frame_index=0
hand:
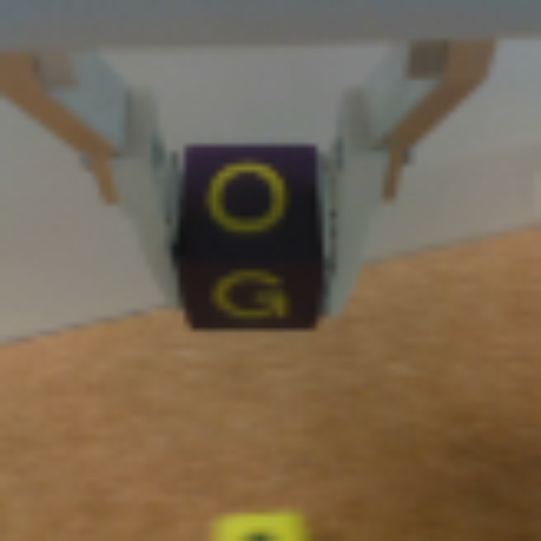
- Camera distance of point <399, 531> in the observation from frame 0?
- 31.8 centimetres
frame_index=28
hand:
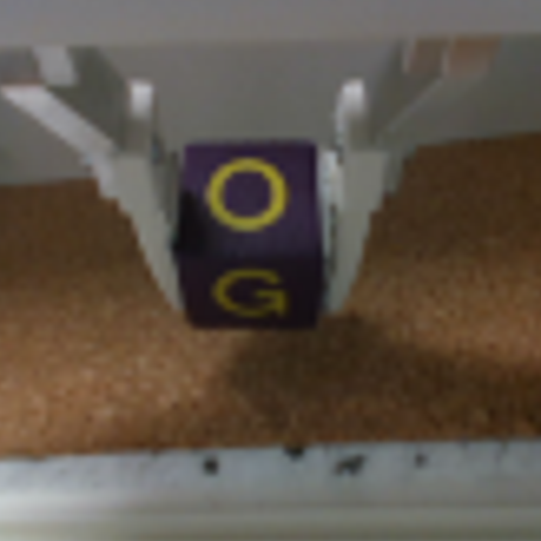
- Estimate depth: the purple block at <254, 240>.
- 17.2 centimetres
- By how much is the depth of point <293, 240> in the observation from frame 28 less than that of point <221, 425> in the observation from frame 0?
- 18.6 centimetres
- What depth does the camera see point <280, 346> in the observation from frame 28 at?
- 19.8 centimetres
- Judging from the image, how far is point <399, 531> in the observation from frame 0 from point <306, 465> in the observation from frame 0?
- 5.2 centimetres
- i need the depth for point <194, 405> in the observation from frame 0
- 36.6 centimetres
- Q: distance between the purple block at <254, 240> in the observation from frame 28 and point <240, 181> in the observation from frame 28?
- 1.9 centimetres
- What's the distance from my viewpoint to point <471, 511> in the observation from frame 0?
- 31.9 centimetres
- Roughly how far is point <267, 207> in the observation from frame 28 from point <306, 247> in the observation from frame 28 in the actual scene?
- 1.6 centimetres
